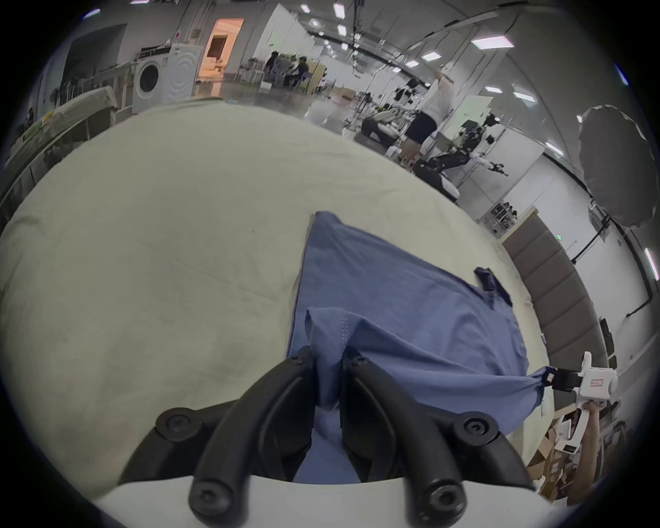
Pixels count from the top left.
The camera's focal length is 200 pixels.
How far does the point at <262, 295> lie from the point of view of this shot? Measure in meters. 0.176 m
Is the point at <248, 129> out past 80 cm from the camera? no
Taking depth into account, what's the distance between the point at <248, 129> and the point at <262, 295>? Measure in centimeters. 48.1 cm
